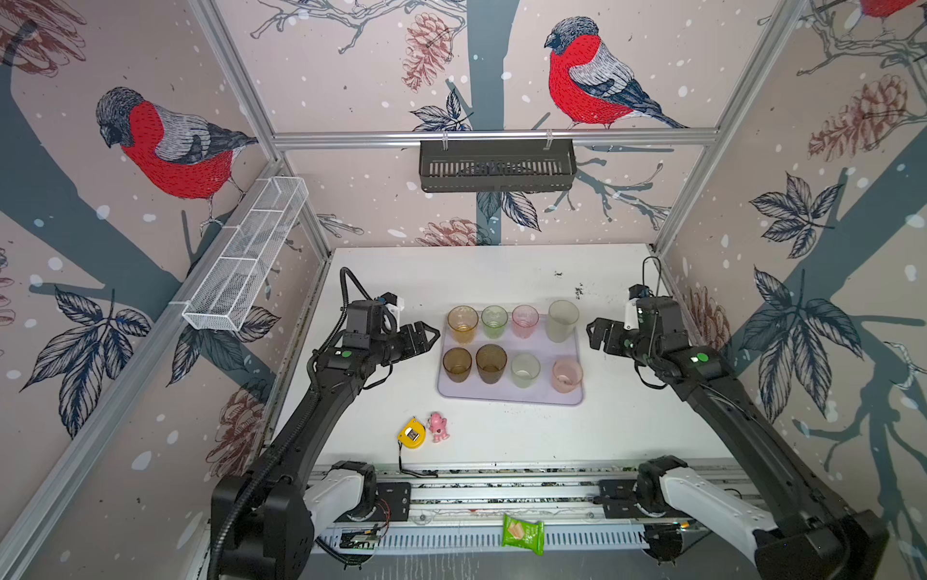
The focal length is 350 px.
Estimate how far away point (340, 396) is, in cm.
52.4
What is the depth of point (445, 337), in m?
0.999
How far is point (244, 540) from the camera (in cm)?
40.1
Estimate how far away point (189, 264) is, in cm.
70.8
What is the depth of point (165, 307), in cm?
63.3
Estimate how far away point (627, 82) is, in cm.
86.5
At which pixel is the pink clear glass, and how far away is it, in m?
(525, 320), 1.021 m
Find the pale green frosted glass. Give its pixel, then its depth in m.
(563, 315), 0.931 m
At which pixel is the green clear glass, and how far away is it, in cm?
(494, 318), 100.2 cm
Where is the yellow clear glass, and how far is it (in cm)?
(462, 320), 95.3 cm
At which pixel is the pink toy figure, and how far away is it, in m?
(437, 423), 0.830 m
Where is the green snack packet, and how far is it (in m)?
(514, 530), 0.697 m
